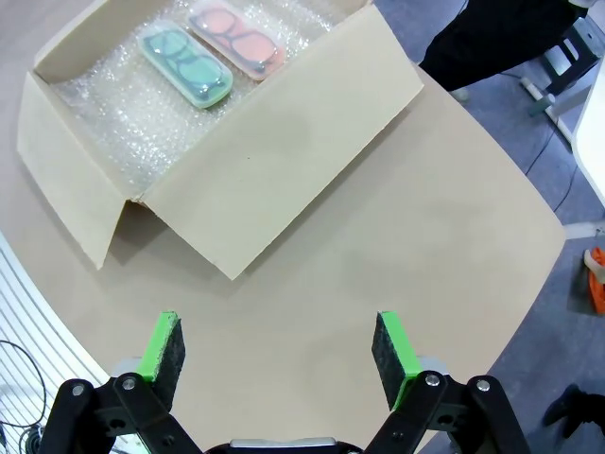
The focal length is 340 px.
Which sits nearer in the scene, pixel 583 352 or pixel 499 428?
pixel 499 428

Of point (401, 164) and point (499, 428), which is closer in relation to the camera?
point (499, 428)

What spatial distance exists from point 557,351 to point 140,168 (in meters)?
1.993

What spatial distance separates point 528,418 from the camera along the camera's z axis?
1.347 metres

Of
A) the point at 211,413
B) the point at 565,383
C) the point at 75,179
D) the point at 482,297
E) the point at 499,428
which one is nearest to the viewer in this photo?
the point at 499,428

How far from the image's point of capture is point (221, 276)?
39.0 centimetres

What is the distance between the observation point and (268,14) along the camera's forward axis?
1.371 feet

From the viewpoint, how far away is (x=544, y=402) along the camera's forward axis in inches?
53.65

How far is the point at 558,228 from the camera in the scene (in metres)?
0.440

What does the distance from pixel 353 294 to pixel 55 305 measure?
15.53 inches

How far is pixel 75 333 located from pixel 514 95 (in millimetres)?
2020

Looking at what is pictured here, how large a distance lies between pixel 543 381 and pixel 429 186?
168.4 cm

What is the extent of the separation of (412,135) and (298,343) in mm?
304

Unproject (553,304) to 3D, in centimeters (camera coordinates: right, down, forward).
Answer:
(130.0, 36.4, 141.5)

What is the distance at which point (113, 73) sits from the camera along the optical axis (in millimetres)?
385

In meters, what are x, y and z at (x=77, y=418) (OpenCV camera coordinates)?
(-0.062, 0.050, 0.069)

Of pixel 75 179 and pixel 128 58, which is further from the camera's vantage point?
pixel 128 58

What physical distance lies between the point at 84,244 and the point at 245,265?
0.195 metres

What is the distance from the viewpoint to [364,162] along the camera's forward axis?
0.418m

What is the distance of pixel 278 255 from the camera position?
39.8 cm

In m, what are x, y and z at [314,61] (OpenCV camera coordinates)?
(0.012, -0.180, 0.328)

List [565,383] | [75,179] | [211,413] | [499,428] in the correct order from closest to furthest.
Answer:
[499,428], [75,179], [211,413], [565,383]

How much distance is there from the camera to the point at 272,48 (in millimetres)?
396
